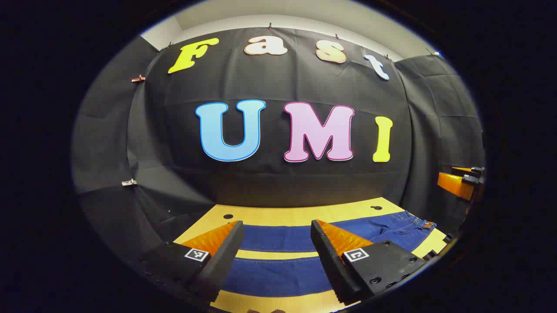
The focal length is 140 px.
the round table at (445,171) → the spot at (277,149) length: Not found
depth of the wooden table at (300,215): 0.669 metres
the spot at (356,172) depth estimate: 0.719 metres
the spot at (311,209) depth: 0.730 metres
